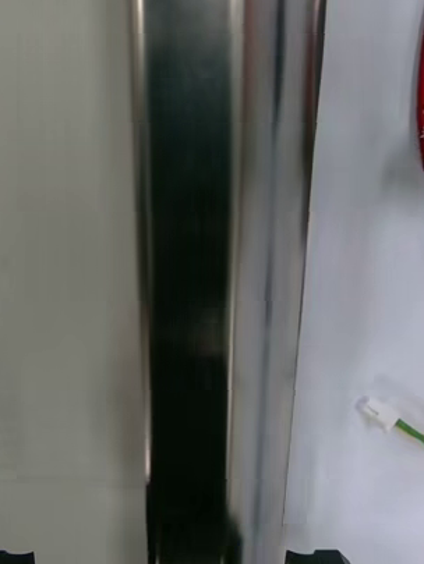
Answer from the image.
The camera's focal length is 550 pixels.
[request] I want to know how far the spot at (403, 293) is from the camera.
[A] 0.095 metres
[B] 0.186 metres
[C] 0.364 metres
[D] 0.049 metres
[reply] [A]
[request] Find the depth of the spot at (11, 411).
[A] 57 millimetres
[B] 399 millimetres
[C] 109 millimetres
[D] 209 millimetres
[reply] [C]
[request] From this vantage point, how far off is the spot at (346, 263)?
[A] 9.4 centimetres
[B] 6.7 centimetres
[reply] [A]
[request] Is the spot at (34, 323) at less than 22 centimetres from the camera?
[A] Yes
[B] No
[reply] [A]
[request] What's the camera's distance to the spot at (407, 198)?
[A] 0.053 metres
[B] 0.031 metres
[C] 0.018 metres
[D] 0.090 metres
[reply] [D]
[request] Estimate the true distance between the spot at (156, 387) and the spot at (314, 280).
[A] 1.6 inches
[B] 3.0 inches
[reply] [A]
